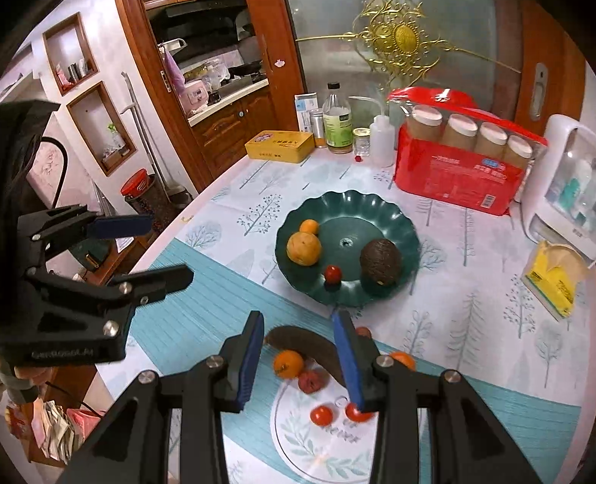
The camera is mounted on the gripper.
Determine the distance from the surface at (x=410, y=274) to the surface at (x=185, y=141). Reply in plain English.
It comes to 125.2cm.
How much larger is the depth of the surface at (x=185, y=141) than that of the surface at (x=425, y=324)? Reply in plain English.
The surface at (x=185, y=141) sits 80.6cm further back.
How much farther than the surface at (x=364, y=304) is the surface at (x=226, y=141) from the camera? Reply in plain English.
Approximately 111.9cm.
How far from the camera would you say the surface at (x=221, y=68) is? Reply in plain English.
125.1cm.
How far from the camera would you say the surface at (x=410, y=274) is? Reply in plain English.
Close to 33.6cm.
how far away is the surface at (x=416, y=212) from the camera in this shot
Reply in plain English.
Depth: 41.8cm.
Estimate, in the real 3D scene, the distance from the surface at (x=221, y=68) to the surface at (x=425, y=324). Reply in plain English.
181.9cm
